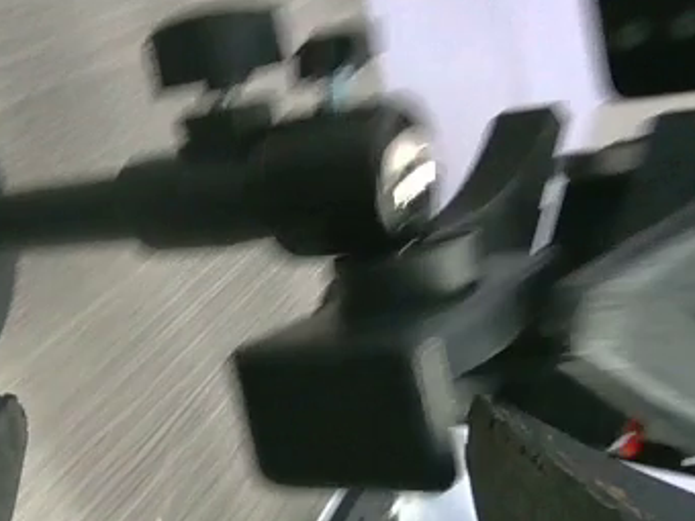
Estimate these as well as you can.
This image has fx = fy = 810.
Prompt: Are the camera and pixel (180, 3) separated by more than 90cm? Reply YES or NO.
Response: NO.

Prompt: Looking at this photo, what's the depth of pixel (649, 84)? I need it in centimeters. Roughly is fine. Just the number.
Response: 26

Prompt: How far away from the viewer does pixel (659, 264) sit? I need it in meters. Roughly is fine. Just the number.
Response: 0.16

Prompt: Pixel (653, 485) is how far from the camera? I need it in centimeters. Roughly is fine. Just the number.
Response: 10

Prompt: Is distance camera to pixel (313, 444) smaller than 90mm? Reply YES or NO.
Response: NO.

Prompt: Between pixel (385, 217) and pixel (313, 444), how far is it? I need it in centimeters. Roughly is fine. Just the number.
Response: 4

